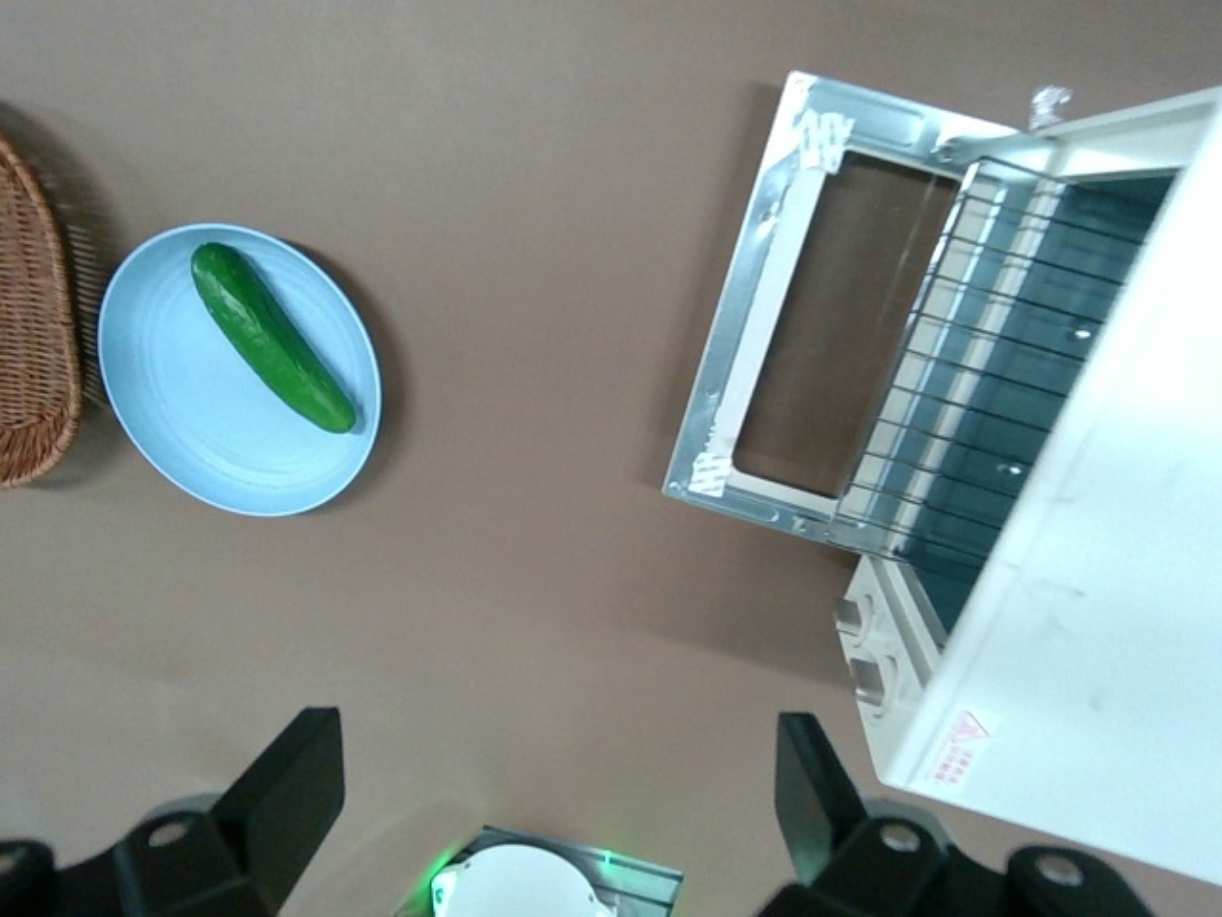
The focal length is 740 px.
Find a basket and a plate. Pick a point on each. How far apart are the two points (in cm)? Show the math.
Basket: at (41, 358), depth ≈ 58.4 cm
Plate: at (188, 400), depth ≈ 58.5 cm
Offset across the image ≈ 12.2 cm
Depth offset = 58.5 − 58.4 = 0.1 cm
Distance = √(offset across the image² + depth offset²) = √(12.2² + 0.1²) = 12.2 cm
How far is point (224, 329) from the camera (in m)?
0.524
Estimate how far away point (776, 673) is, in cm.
62.2
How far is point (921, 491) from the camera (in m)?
0.506
